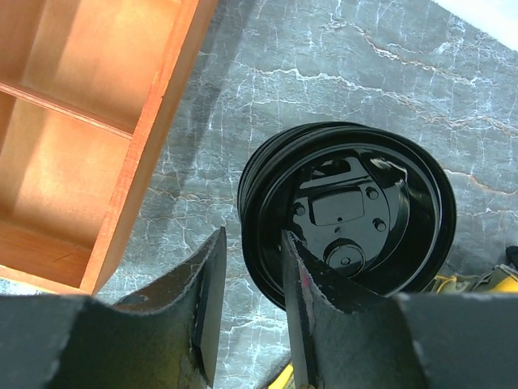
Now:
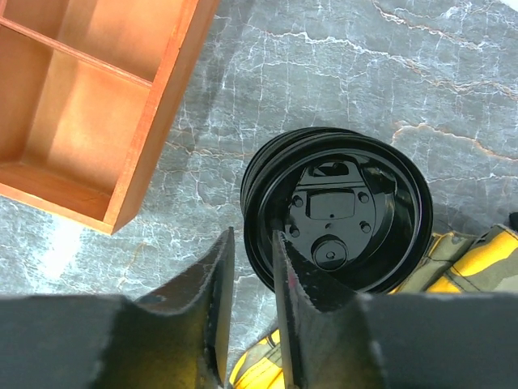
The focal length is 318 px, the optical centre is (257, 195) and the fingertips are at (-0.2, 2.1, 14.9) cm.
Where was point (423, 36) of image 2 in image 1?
[417, 71]
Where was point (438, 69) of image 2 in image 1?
[432, 105]
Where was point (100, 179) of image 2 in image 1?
[76, 230]
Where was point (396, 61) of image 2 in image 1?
[390, 98]
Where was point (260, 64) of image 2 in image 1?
[249, 103]
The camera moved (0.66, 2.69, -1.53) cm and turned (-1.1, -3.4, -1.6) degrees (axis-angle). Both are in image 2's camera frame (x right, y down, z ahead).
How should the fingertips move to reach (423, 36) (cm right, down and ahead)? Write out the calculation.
Same point in image 1: (417, 71)
Lens distortion: small
Corrected for the turn = (417, 71) rotated by (1.1, 3.4, 1.6) degrees = (446, 65)
Shift in y = 65 - 36 = 29 px
Pixels from centre = 65 - 195 = -130 px
Depth = (focal length * move down - pixels from centre * move ahead) / shift = (318 * 2.69 - (-130) * (-1.53)) / 29 = (855.42 - 198.9) / 29 = 656.52 / 29 = 22.6 cm
Right of the camera: about 12.0 cm
Down from the camera: about -11.5 cm
From the fingertips = (right, down, depth) - fingertips = (12.0, -11.5, 22.6) - (-0.2, 2.1, 14.9) = (12.2, -13.6, 7.7) cm
Is that point where the fingertips would close? no
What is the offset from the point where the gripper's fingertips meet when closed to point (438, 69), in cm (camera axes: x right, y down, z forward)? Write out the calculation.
Same point in image 1: (432, 105)
Lens distortion: small
Corrected for the turn = (432, 105) rotated by (1.1, 3.4, 1.6) degrees = (461, 100)
Shift in y = 100 - 69 = 31 px
Pixels from centre = 100 - 195 = -95 px
Depth = (focal length * move down - pixels from centre * move ahead) / shift = (318 * 2.69 - (-95) * (-1.53)) / 31 = (855.42 - 145.35) / 31 = 710.07 / 31 = 22.9 cm
Right of the camera: about 13.2 cm
Down from the camera: about -9.2 cm
From the fingertips = (right, down, depth) - fingertips = (13.2, -9.2, 22.9) - (-0.2, 2.1, 14.9) = (13.4, -11.3, 8.0) cm
Is that point where the fingertips would close? no
